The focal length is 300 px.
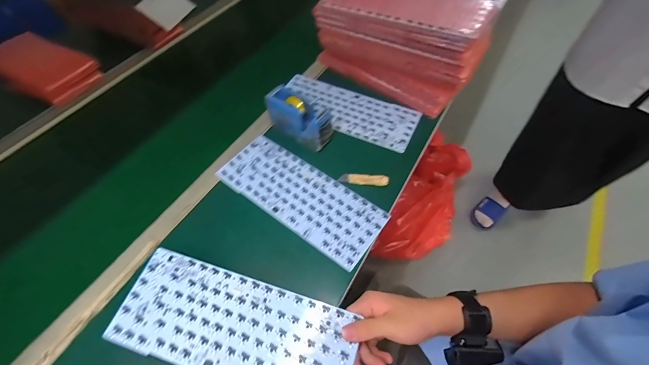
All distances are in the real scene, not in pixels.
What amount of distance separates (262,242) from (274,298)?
147mm

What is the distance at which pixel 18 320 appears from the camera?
427mm

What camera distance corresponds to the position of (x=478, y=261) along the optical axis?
4.653 feet

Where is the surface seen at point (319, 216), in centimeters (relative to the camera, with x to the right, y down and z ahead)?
(-0.9, 5.7, 51.1)

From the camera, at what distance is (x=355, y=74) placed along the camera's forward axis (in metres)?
0.69

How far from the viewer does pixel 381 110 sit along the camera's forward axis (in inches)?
25.53

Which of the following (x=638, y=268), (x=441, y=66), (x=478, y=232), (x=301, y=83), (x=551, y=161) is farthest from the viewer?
(x=478, y=232)

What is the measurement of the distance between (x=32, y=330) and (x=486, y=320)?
0.64 meters

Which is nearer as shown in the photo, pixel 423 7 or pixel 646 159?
pixel 423 7

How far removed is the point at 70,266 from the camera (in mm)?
502

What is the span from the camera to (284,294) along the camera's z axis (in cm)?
40.3

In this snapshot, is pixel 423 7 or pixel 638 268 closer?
pixel 638 268

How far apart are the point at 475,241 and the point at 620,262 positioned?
49.0cm

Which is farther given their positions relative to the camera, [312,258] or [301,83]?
[301,83]

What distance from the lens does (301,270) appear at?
531 millimetres

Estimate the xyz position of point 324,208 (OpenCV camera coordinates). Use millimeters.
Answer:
(0, 45, 519)

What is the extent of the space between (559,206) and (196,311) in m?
1.29

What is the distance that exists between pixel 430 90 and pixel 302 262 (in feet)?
1.38

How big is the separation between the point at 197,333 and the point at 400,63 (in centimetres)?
56.7

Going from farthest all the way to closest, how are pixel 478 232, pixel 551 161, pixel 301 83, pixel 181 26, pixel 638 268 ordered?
pixel 478 232
pixel 551 161
pixel 181 26
pixel 301 83
pixel 638 268

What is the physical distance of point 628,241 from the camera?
106.8 centimetres

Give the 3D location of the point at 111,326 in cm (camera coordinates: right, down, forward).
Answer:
(-27.4, 18.5, 38.6)

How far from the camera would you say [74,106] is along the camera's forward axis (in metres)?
0.72
